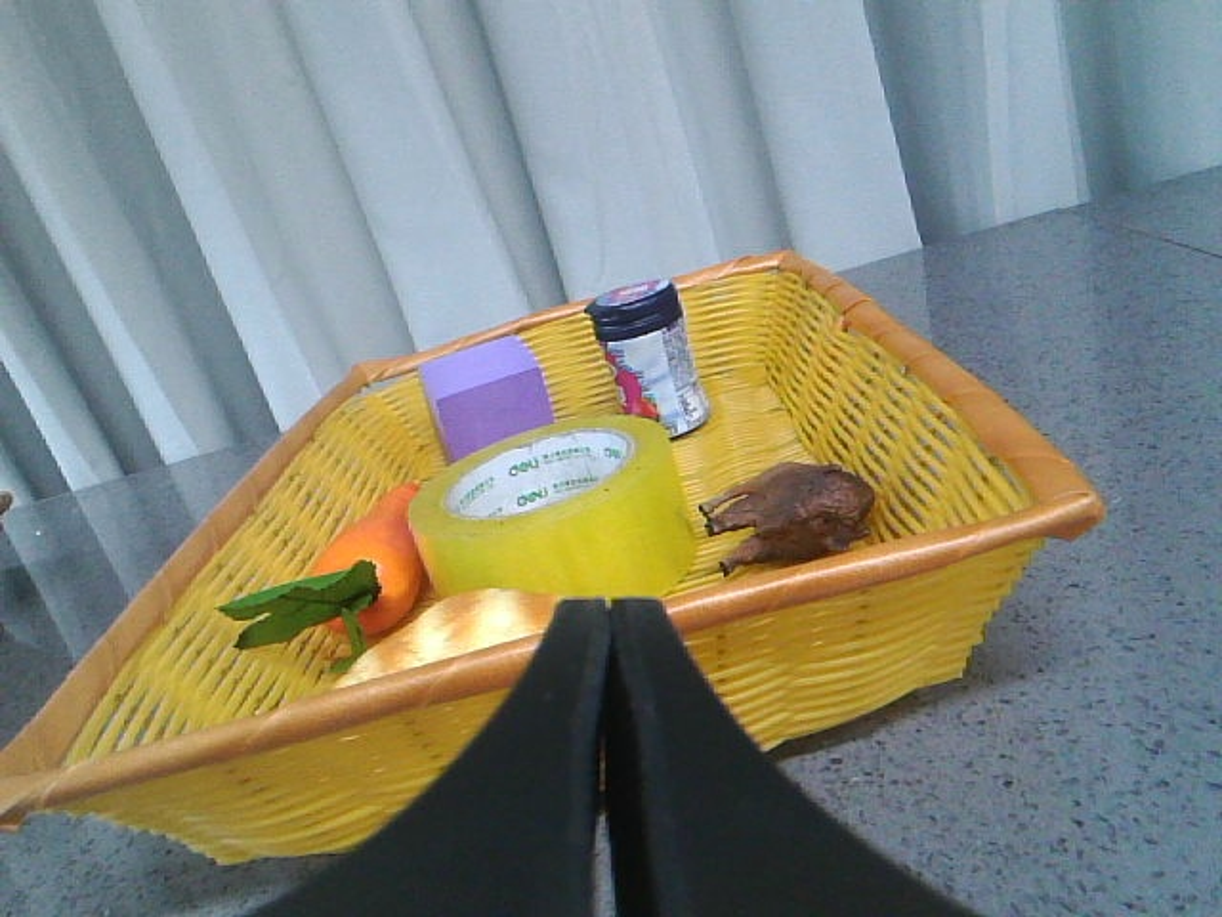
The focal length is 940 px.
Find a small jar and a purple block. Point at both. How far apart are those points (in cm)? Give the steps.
Small jar: at (648, 352), depth ≈ 47.7 cm
Purple block: at (487, 396), depth ≈ 48.2 cm
Difference across the image ≈ 8.5 cm
Depth difference = 48.2 - 47.7 = 0.5 cm
Total distance = √(difference across the image² + depth difference²) = √(8.5² + 0.5²) = 8.5 cm
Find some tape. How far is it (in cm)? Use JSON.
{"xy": [556, 505], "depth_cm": 34.4}
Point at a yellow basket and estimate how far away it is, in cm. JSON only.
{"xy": [898, 554], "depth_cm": 21.5}
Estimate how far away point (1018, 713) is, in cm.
26.4
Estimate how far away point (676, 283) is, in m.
0.571
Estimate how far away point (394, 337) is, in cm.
78.3
